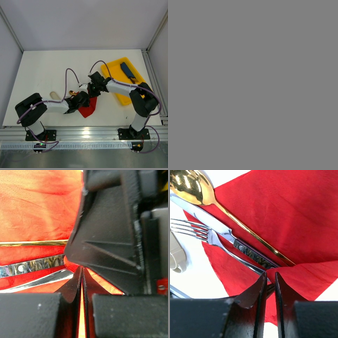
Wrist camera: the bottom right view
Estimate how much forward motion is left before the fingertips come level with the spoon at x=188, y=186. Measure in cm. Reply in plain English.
Approx. 6.9 cm.

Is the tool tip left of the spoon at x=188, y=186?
no

